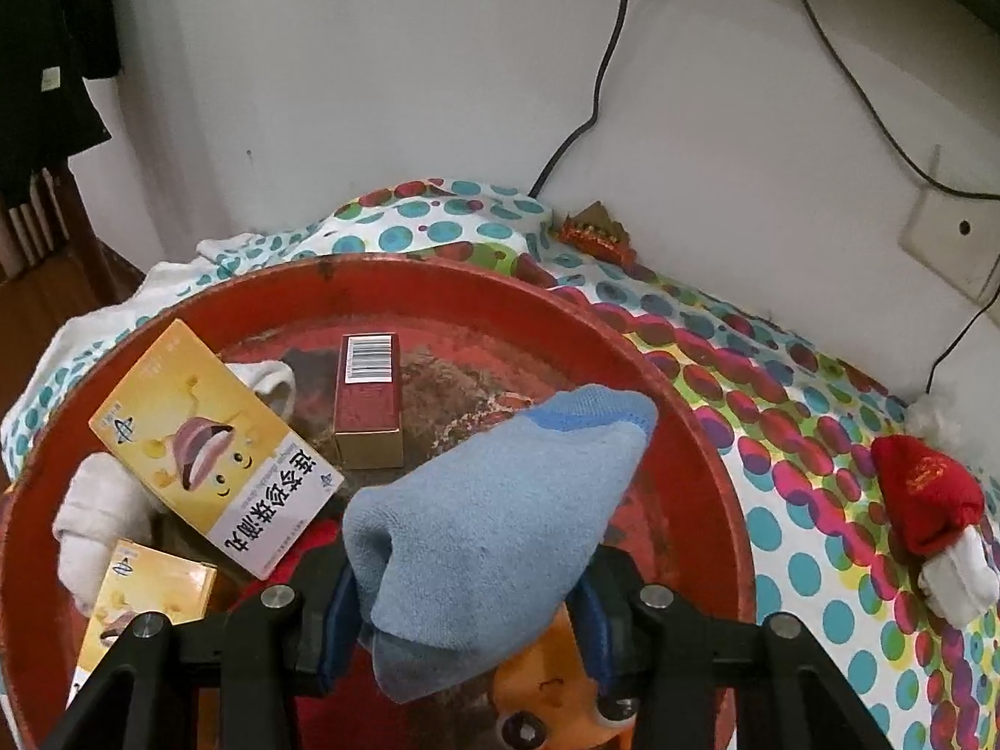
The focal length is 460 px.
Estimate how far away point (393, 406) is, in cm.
19.3
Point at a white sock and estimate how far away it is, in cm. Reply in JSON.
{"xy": [96, 528], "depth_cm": 13.5}
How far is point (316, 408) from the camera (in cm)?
22.5
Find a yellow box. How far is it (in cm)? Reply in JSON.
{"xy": [215, 446], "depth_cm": 13.8}
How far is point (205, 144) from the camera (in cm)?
58.2
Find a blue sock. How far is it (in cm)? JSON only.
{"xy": [489, 520], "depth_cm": 8.0}
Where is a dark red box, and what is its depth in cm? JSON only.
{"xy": [368, 402], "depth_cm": 19.3}
